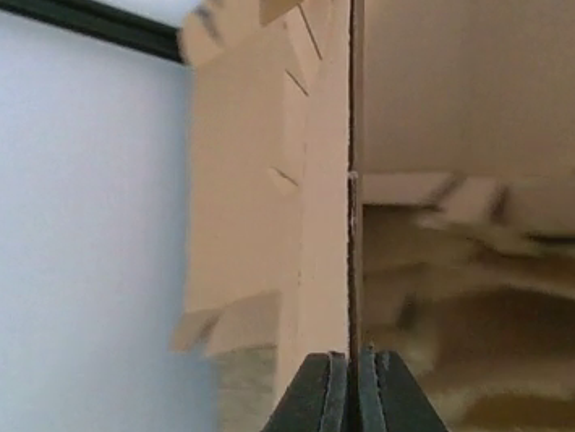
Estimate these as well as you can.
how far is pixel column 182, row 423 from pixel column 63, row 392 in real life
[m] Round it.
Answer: 0.12
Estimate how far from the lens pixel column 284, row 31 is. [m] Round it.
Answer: 0.54
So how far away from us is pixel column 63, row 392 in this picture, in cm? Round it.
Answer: 58
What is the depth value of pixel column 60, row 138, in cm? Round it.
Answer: 62
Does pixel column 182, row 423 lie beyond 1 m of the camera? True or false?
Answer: False.
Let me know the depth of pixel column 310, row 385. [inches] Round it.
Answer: 3
